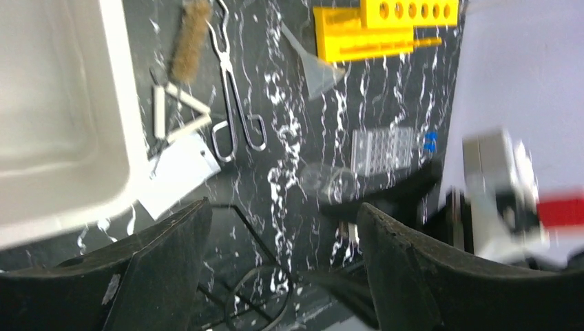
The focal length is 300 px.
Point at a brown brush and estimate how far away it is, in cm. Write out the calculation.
Location: (195, 31)
Edges: (179, 38), (202, 43)
Apparent size = sqrt((202 - 179)^2 + (43 - 38)^2) = 24 px
Real size: about 2.5 cm
Depth = focal length * real size / apparent size = 300 * 2.5 / 24 = 31.2 cm
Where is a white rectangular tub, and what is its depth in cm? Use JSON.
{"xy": [74, 162], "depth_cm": 27.6}
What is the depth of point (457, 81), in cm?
71.4
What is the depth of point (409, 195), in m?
0.243
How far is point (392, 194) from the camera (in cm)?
25.5
